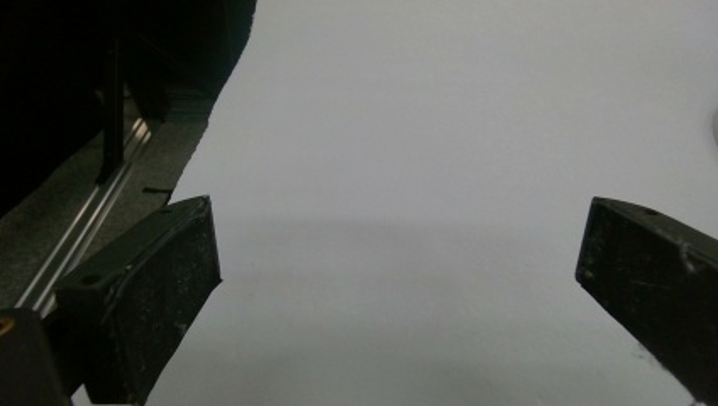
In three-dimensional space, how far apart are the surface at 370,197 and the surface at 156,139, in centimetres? Best guess: 129.7 cm.
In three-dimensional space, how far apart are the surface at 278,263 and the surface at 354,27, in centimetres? Best guess: 21.6 cm.
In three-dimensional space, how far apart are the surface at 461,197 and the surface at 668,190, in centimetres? Best guess: 10.3 cm.
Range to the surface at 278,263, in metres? That's 0.140 m.
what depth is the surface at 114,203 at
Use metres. 1.046 m from the camera.
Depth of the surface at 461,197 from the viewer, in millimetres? Around 164 mm.
